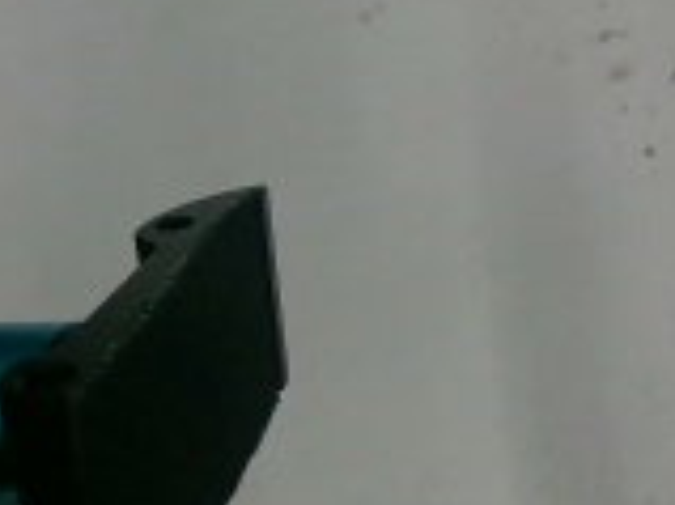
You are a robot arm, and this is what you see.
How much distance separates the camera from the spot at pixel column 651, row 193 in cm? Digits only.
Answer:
23.2
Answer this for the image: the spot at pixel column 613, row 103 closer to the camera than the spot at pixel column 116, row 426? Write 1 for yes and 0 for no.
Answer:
0
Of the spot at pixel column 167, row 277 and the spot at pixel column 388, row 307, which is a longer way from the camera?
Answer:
spot at pixel column 388, row 307
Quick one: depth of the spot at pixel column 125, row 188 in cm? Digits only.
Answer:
25.7
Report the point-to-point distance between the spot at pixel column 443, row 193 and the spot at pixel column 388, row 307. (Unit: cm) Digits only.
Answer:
3.3
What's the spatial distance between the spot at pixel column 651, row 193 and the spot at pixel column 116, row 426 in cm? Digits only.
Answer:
18.7
